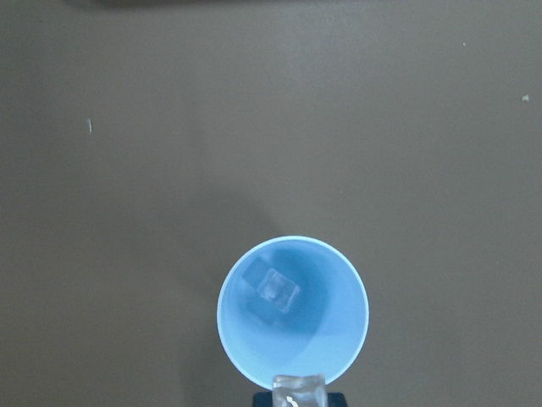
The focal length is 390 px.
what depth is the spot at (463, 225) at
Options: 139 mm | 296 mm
296 mm

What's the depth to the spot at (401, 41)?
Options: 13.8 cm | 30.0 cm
30.0 cm

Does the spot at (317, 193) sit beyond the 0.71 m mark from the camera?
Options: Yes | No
No

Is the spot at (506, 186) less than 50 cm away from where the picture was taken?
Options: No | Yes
Yes

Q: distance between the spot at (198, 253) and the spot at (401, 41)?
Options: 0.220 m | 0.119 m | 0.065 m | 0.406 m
0.220 m

